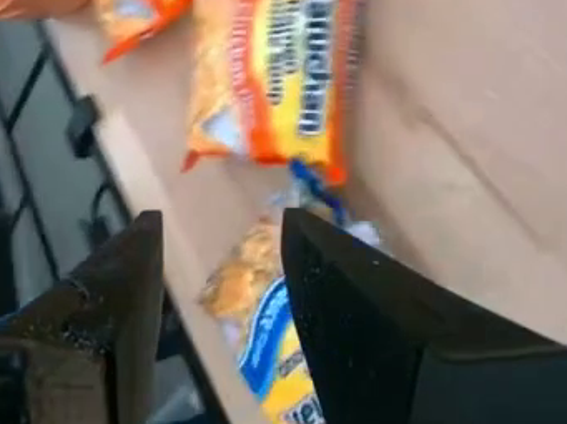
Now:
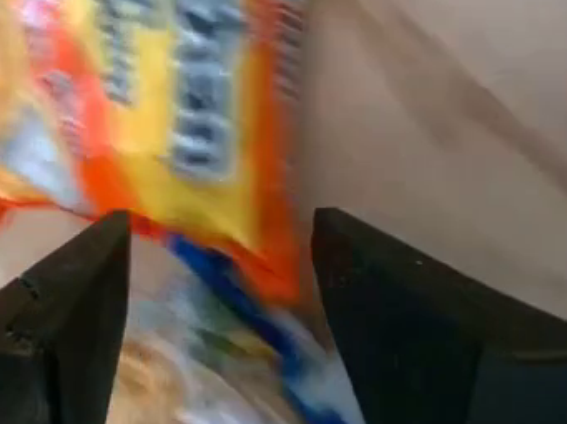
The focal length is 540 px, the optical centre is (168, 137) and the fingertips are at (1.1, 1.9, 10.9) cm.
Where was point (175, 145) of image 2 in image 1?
[299, 124]
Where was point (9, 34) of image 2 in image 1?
[218, 72]
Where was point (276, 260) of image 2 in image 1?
[340, 169]
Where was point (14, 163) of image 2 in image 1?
[213, 133]
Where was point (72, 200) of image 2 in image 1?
[241, 150]
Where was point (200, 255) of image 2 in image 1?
[304, 168]
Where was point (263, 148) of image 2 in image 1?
[336, 125]
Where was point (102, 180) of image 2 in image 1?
[259, 140]
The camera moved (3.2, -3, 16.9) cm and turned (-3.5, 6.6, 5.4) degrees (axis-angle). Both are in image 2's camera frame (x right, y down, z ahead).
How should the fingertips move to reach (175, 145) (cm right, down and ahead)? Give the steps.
In image 1: (299, 124)
Lens distortion: small
Without the rotation = (299, 124) rotated by (3.5, -6.6, -5.4) degrees = (232, 82)
Disparity in y = 82 - 145 = -63 px
Pixels from centre = 82 - 137 = -55 px
Depth = (focal length × move down - pixels from centre × move ahead) / disparity = (540 × (-3) - (-55) × 16.9) / (-63) = (-1620 - (-929.5)) / (-63) = -690.5 / (-63) = 11.0 cm
Right of the camera = (x - centre x) × depth / focal length = (175 - 168) × 11.0 / 540 = 0.1 cm
Down from the camera = (y - centre y) × depth / focal length = (145 - 137) × 11.0 / 540 = 0.2 cm
From the fingertips = (right, down, depth) - fingertips = (0.1, 0.2, 11.0) - (1.1, 1.9, 10.9) = (-1.0, -1.7, 0.1) cm
If I closed now, would that point be between the fingertips? maybe
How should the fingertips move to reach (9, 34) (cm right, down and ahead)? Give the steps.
In image 1: (218, 72)
Lens distortion: small
Without the rotation = (218, 72) rotated by (3.5, -6.6, -5.4) degrees = (148, 37)
Disparity in x = 148 - 9 = 139 px
Pixels from centre = 148 - 168 = -20 px
Depth = (focal length × move right - pixels from centre × move ahead) / disparity = (540 × 3.2 - (-20) × 16.9) / 139 = (1728 - (-338)) / 139 = 2066 / 139 = 14.9 cm
Right of the camera = (x - centre x) × depth / focal length = (9 - 168) × 14.9 / 540 = -4.4 cm
Down from the camera = (y - centre y) × depth / focal length = (34 - 137) × 14.9 / 540 = -2.8 cm
From the fingertips = (right, down, depth) - fingertips = (-4.4, -2.8, 14.9) - (1.1, 1.9, 10.9) = (-5.5, -4.7, 4.0) cm
If I closed now, would that point be between the fingertips? no
